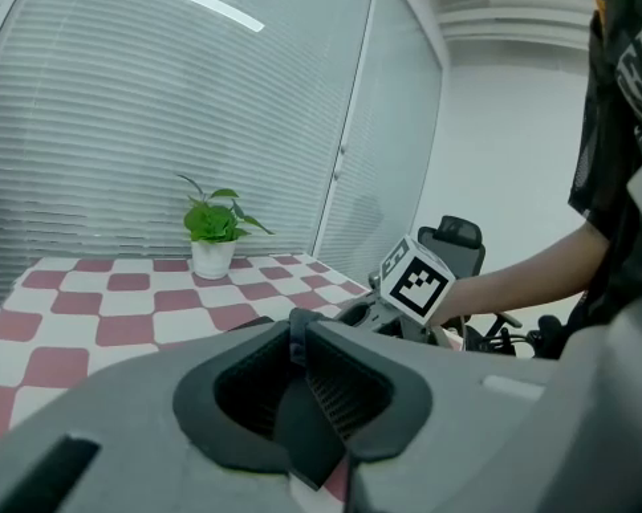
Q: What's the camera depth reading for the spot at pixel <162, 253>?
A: Roughly 0.428 m
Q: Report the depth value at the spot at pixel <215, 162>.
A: Roughly 0.436 m
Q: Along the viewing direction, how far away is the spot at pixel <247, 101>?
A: Roughly 0.415 m
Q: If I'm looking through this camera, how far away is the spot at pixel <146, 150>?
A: Roughly 0.311 m
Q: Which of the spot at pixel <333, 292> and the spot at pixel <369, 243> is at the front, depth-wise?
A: The spot at pixel <333, 292>
